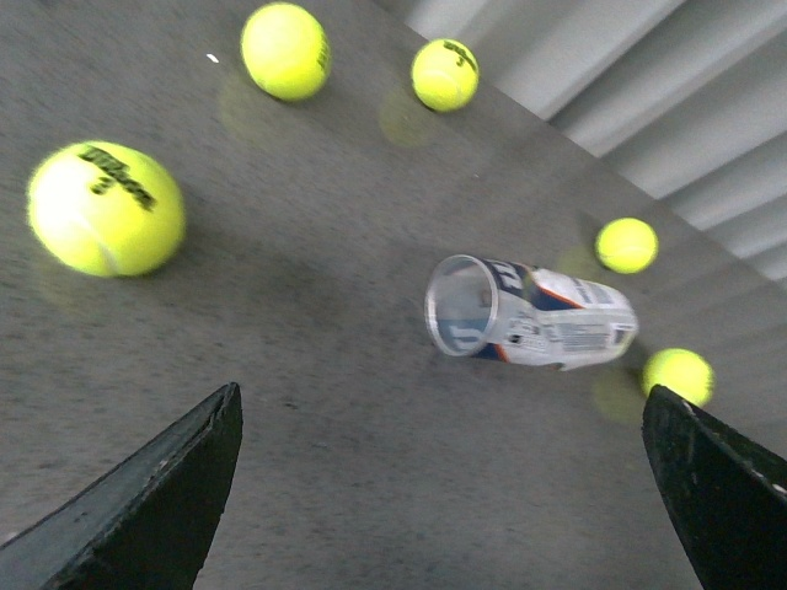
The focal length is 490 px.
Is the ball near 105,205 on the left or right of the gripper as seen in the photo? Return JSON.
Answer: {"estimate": "left"}
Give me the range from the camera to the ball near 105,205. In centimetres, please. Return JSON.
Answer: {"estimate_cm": 22.1}
